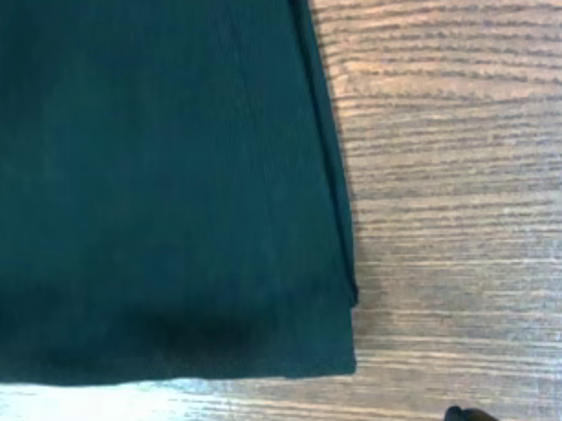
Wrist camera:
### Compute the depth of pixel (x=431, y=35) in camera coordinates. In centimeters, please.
15

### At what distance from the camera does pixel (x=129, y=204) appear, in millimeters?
175

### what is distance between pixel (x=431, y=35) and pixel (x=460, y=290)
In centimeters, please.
7

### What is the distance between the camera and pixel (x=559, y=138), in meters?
0.16

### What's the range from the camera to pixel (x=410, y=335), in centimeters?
18

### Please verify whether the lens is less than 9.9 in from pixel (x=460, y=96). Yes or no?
yes

